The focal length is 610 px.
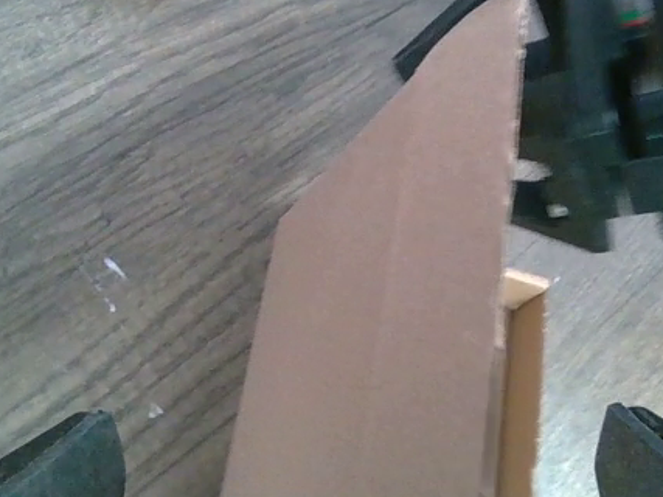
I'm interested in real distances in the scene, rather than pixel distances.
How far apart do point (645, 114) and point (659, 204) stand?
0.04m

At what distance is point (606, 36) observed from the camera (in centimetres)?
15.5

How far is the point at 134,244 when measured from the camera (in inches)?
10.74

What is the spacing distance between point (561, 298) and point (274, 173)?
0.17 meters

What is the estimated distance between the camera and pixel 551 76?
0.519 ft

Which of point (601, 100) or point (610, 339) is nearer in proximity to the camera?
point (601, 100)

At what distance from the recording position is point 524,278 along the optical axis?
0.29 m

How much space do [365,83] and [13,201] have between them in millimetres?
182

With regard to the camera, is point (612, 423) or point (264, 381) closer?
point (612, 423)

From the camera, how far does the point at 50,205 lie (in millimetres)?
267

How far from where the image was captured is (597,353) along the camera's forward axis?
0.33 metres

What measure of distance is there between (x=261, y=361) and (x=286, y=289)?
0.105 feet

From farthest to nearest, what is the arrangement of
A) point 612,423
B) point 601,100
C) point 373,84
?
point 373,84 → point 601,100 → point 612,423

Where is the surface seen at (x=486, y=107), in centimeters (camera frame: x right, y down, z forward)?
(3.2, -2.9, 12.5)

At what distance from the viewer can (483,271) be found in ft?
0.36

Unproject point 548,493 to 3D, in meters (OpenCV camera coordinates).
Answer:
(0.108, 0.121, 0.300)

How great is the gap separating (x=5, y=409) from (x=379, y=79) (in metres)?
0.24

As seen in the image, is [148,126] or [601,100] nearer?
[601,100]

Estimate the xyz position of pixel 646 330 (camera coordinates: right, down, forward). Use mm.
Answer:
(182, 47, 344)

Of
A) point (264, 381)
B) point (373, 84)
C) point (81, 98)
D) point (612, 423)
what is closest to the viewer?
point (612, 423)

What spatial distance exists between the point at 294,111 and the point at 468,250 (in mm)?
213

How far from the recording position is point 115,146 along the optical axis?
281 mm

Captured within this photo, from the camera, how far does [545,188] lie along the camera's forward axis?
7.79 inches
